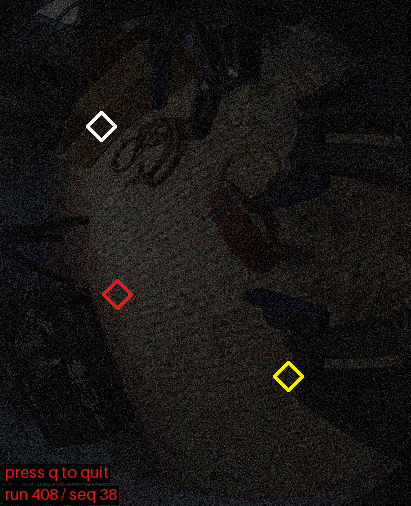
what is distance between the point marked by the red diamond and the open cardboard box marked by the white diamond 23.5 cm
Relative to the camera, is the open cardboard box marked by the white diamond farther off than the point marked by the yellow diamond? Yes
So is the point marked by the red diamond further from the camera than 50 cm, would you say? No
